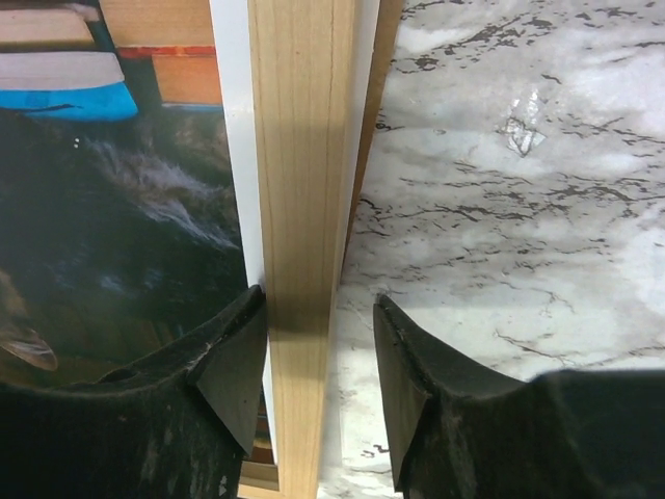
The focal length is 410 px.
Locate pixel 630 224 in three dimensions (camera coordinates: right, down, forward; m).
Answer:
(0.086, -0.008, 0.118)

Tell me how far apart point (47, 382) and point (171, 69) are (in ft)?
0.665

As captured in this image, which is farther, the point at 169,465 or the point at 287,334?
the point at 287,334

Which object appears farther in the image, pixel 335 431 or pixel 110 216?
pixel 335 431

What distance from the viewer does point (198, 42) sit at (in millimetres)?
99

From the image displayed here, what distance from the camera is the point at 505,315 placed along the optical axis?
0.148 metres

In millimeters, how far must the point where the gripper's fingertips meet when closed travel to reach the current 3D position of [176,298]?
59

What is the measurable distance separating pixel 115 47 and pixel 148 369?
0.081 m

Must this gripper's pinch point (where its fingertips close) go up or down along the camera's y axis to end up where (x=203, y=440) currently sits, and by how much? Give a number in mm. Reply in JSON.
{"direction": "down", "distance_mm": 17}

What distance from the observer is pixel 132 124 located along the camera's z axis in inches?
4.55

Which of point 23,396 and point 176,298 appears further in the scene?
point 176,298

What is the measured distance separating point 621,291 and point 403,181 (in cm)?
8.4

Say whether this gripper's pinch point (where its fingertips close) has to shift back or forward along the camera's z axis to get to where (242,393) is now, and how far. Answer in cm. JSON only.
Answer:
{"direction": "back", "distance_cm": 3.7}

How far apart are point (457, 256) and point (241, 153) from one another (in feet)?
0.247

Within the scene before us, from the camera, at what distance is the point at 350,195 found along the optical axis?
0.404 ft

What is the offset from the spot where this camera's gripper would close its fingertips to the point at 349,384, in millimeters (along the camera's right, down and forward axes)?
(12, 41, 39)

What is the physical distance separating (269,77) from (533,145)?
0.070 meters

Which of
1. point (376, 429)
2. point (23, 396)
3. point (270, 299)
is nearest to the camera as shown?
point (23, 396)

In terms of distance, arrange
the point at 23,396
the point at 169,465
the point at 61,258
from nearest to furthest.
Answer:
the point at 23,396, the point at 169,465, the point at 61,258

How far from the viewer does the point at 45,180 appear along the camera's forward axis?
0.435ft

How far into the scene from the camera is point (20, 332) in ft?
0.632

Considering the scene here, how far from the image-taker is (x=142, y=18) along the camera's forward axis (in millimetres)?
97

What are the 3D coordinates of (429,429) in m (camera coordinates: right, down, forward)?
(0.014, 0.026, 0.060)

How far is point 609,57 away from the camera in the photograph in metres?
0.092

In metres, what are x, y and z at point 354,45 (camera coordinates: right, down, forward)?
(0.004, -0.045, 0.088)

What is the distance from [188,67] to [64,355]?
0.169 m

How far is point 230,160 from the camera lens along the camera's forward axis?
11.9 centimetres
